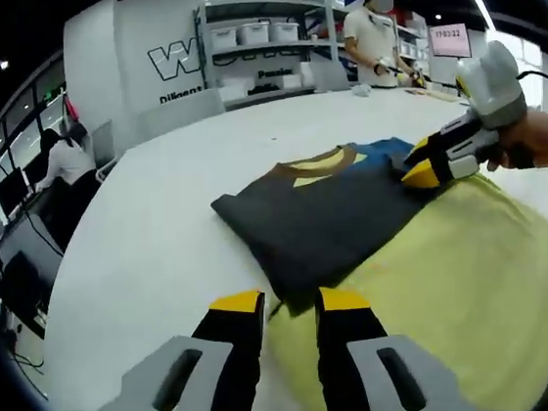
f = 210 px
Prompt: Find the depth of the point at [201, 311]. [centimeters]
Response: 14.1 centimeters.

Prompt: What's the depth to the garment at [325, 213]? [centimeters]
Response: 20.1 centimeters.

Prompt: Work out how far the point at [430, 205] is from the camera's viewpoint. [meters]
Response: 0.183 meters.

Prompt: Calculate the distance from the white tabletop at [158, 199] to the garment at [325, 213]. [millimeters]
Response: 262 millimeters.

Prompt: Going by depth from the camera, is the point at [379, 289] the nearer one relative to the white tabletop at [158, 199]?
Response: Yes.

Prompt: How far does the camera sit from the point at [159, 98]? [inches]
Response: 76.9 inches.

